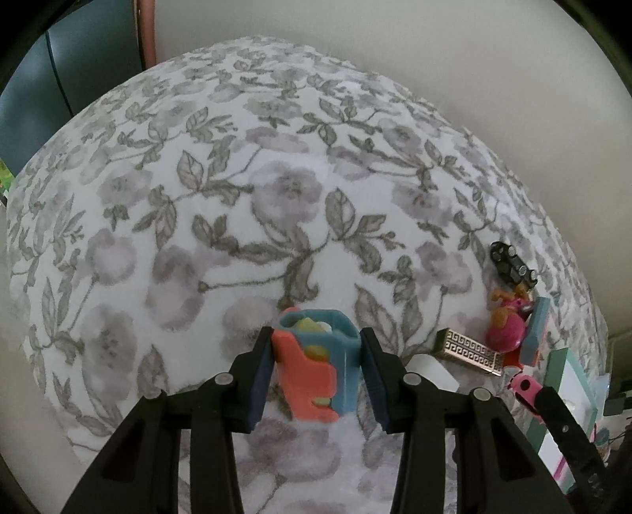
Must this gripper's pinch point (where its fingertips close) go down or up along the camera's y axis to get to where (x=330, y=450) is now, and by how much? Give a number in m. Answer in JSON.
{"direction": "down", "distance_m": 0.085}

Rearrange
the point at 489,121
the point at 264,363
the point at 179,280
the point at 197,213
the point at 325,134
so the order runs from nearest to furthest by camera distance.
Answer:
the point at 264,363
the point at 179,280
the point at 197,213
the point at 325,134
the point at 489,121

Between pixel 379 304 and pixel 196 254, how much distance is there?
14.2cm

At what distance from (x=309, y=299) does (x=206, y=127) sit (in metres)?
0.221

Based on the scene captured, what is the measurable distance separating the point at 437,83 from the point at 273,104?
0.335 metres

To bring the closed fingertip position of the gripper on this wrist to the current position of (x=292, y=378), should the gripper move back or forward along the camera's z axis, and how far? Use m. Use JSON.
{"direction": "back", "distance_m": 0.023}

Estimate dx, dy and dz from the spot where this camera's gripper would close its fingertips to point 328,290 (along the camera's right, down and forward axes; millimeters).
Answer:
(10, -22, 44)

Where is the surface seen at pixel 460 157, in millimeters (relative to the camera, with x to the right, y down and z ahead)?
(213, -167, 281)

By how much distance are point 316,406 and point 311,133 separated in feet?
0.830

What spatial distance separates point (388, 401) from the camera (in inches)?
2.80

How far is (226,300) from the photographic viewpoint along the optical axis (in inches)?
6.23

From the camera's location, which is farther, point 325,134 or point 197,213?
point 325,134

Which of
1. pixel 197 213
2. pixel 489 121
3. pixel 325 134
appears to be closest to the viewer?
pixel 197 213

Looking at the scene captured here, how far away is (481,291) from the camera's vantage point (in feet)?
0.657

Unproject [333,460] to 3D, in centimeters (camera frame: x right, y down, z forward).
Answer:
(1.3, 12.8, 12.9)

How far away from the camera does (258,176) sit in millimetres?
201

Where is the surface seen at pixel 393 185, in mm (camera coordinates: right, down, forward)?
(76, -85, 219)

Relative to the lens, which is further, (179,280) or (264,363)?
(179,280)

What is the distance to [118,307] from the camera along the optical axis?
138 millimetres

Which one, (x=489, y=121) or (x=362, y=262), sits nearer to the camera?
(x=362, y=262)

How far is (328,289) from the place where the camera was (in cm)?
17.4

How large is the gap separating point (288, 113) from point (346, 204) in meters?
0.150

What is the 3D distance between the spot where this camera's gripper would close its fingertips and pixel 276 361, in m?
0.029

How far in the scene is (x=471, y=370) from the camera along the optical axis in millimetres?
169

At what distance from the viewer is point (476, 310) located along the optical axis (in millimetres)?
192

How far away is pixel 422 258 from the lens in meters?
0.199

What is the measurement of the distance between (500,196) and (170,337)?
42.7cm
